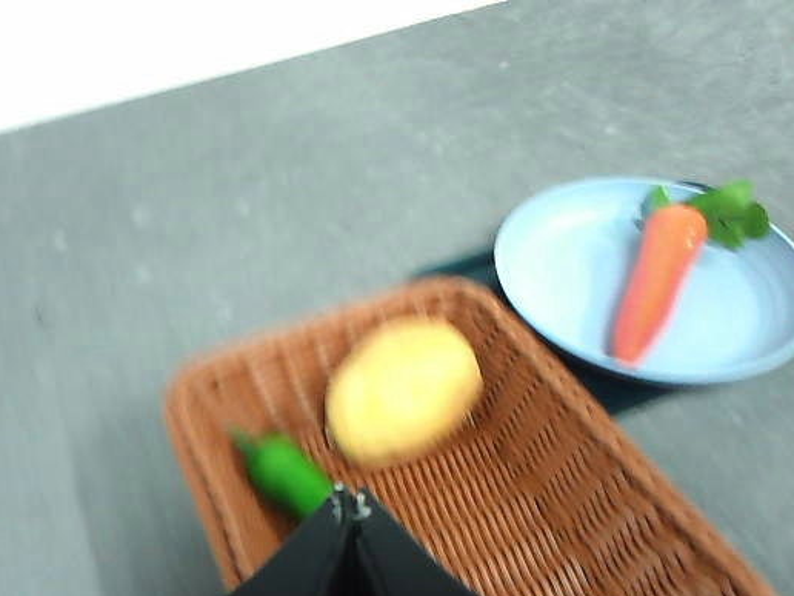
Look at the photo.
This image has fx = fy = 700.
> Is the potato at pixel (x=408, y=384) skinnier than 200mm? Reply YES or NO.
YES
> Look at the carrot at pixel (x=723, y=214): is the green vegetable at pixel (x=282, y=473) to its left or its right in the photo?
left
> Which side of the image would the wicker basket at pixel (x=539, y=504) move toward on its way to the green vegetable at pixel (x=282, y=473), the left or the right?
left
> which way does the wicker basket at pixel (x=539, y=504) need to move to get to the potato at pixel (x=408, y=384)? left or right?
left
